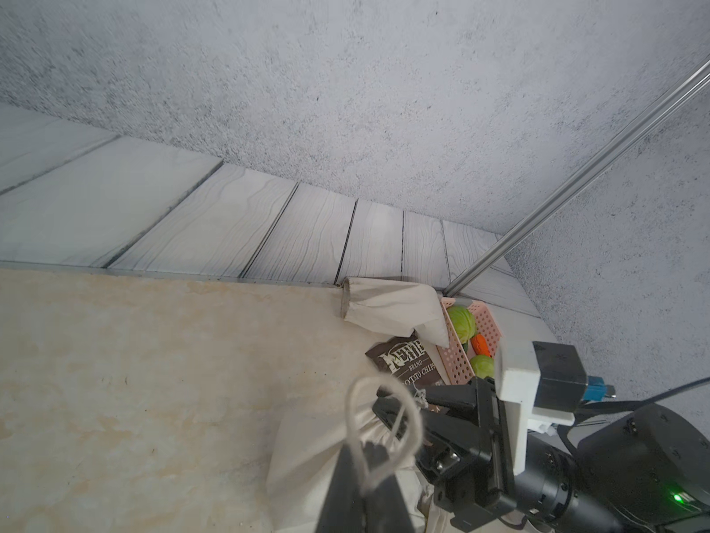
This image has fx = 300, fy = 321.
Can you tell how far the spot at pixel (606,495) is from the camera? Approx. 7.4in
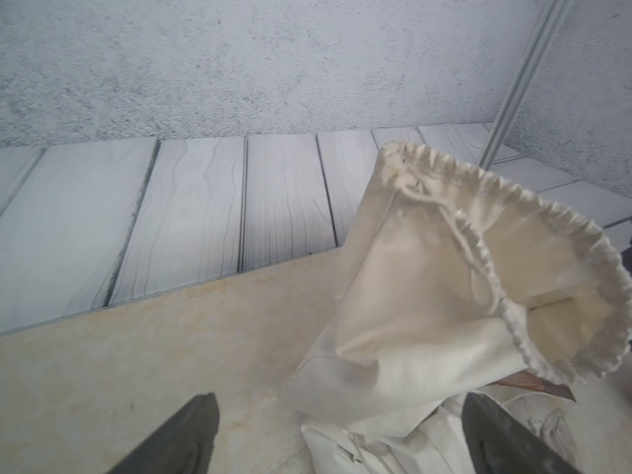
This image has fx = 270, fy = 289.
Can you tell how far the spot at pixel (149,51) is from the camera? Approx. 13.2in
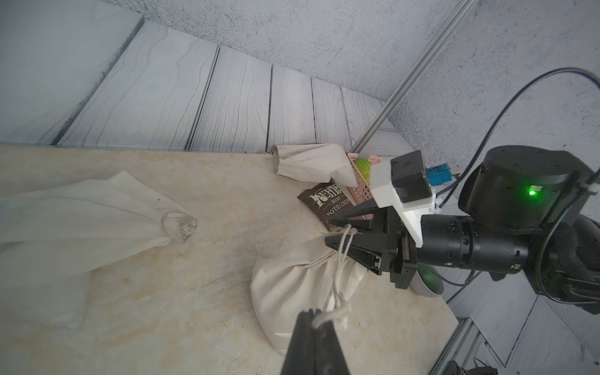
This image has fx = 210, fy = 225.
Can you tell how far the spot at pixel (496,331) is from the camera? Approx. 26.3in
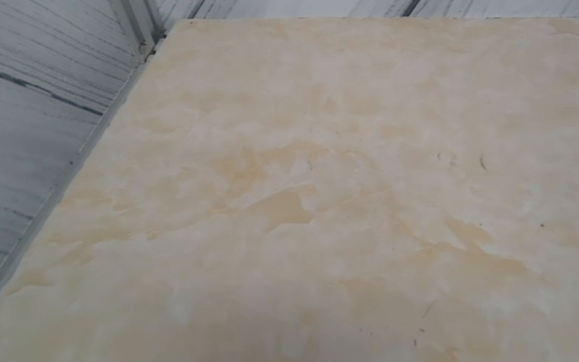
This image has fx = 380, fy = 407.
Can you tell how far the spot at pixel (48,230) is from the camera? Approx. 9.5in
